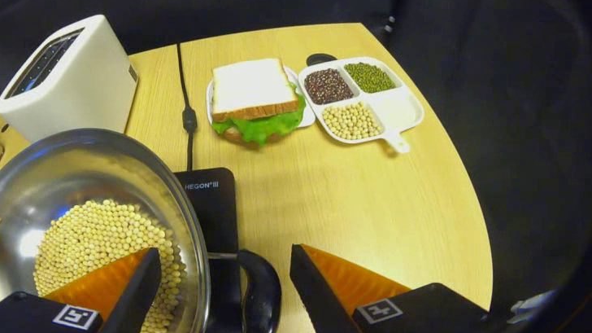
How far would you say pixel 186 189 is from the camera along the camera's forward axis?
0.787 feet

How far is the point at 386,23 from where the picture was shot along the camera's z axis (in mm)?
720

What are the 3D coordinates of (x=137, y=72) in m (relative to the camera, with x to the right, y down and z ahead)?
(-0.301, -0.209, 0.411)

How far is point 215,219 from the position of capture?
0.743 feet

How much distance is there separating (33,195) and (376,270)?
1.233ft

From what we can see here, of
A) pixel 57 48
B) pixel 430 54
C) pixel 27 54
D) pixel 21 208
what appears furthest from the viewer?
pixel 430 54

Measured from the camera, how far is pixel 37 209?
0.587ft

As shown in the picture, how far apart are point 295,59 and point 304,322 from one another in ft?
1.42

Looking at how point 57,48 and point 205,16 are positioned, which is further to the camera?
point 205,16

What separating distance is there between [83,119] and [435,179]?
43.9 cm

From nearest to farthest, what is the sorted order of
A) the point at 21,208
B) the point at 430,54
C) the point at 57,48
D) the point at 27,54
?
1. the point at 21,208
2. the point at 57,48
3. the point at 27,54
4. the point at 430,54

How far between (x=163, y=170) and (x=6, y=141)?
0.55m

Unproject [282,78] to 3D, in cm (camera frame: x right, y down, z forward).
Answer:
(-1.3, -12.9, 32.7)

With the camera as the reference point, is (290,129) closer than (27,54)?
Yes

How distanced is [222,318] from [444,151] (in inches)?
13.18

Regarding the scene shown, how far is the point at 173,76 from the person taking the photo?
1.319ft

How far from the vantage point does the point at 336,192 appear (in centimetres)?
29.2

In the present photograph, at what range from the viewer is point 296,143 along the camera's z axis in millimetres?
326

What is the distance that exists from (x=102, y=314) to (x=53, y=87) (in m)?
0.26

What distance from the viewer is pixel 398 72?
398mm

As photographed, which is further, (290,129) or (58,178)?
(290,129)

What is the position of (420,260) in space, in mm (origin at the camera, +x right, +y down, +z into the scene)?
(145, 116, 249)

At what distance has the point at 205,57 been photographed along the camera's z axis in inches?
16.97
